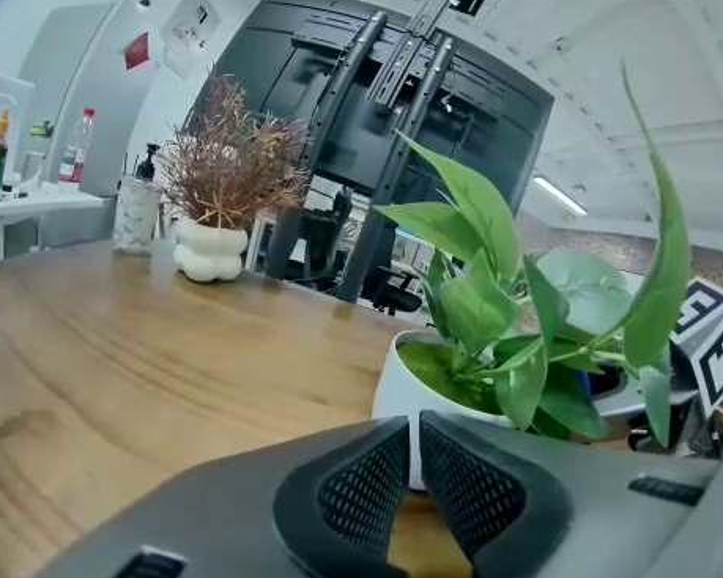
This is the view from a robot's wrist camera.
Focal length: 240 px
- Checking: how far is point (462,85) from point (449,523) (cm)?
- Looks like 87.5 centimeters.
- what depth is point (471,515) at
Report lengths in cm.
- Depth: 5.8 centimeters.
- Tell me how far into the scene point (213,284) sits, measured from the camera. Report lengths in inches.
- The camera is 13.7 inches from point (213,284).
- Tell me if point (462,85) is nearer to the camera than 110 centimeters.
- yes
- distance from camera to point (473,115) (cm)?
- Close to 60.4 centimeters.
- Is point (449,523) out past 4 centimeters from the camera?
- yes
